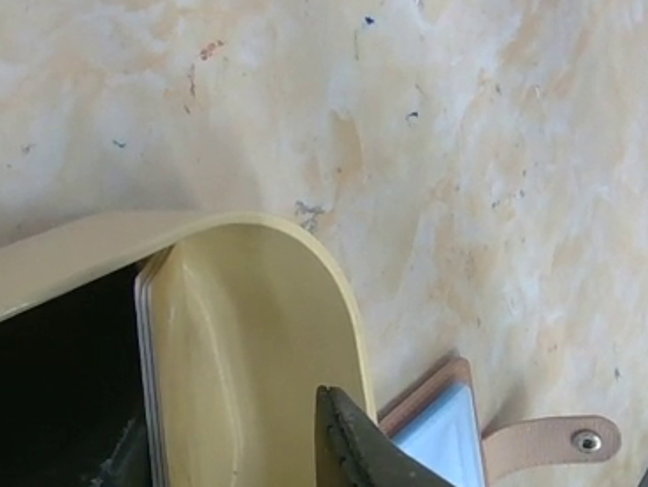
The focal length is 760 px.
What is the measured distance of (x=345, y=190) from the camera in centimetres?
22.3

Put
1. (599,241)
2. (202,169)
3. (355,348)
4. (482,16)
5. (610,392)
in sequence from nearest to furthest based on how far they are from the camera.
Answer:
1. (355,348)
2. (202,169)
3. (482,16)
4. (599,241)
5. (610,392)

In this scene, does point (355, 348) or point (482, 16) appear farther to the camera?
point (482, 16)

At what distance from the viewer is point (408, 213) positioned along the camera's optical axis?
9.72 inches

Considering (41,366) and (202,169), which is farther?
(202,169)

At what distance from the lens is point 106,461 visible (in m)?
0.097

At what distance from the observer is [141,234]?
0.409 ft

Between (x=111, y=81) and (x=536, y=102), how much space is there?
19.4 centimetres

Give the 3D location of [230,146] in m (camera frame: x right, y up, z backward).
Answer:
(-0.024, 0.024, -0.189)

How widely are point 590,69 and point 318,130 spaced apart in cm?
17.7

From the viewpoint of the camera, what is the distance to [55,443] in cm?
13.6

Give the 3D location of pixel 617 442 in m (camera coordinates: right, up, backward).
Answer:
(0.109, -0.075, -0.293)

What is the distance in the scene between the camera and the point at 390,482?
0.310 feet

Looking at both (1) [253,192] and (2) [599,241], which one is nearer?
(1) [253,192]

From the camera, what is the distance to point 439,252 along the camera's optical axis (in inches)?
10.34

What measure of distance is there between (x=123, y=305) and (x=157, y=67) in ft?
0.189

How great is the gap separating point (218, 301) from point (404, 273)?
0.103 metres

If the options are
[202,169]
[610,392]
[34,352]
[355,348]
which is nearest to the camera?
[34,352]

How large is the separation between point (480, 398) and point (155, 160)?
17.3 centimetres

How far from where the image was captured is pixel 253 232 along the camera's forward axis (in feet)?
0.462

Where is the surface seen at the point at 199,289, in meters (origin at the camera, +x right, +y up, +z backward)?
(-0.026, -0.010, -0.155)

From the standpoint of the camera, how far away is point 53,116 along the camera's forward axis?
0.151 m

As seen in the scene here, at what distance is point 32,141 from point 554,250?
0.238m
